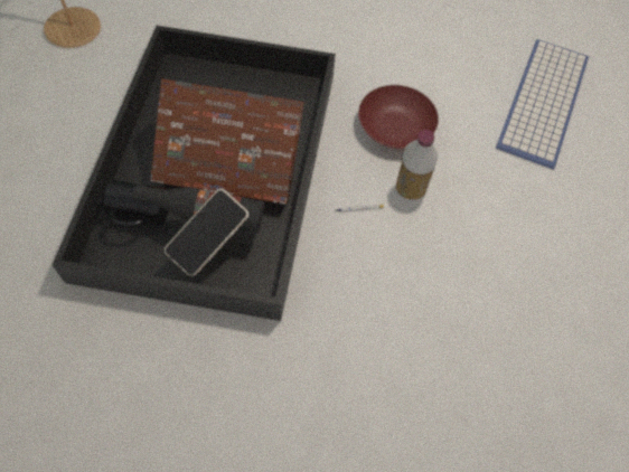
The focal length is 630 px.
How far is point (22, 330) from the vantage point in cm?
111.5

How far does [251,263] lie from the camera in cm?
119.1

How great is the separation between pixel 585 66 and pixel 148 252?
42.34 inches

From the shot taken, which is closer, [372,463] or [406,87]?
[372,463]

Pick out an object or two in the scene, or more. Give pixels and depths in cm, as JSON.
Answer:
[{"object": "bowl", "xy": [396, 115], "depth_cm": 137.9}, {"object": "box", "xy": [226, 141], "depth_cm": 119.6}, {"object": "keyboard", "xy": [543, 104], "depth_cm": 139.8}, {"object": "bottle", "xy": [416, 169], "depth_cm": 116.9}]

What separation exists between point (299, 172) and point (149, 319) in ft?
1.363

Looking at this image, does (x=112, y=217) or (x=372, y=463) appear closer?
(x=372, y=463)

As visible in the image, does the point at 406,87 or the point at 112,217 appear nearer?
the point at 112,217

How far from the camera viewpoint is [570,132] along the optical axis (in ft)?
4.527

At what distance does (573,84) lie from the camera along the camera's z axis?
4.685ft

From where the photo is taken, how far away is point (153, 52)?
4.497 feet

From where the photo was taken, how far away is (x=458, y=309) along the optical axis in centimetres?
116.4

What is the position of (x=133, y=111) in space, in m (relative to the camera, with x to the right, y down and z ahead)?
(-0.375, -0.259, 1.315)

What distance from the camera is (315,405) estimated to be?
1069 millimetres

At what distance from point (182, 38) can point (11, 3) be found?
45.7 cm

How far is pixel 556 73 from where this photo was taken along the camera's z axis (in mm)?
1443

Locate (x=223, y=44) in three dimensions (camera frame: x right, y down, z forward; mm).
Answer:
(-201, -422, 1386)

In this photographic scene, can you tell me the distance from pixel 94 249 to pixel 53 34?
1.894 ft
